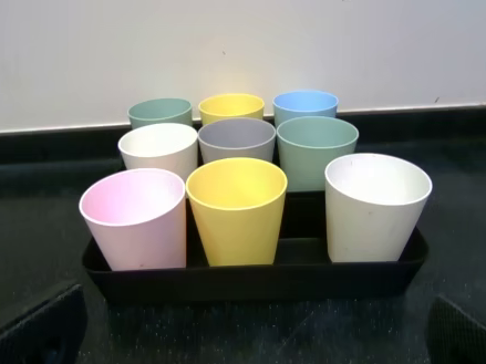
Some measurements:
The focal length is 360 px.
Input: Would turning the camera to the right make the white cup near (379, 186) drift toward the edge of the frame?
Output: No.
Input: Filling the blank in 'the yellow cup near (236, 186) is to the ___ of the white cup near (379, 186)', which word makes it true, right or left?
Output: Left.
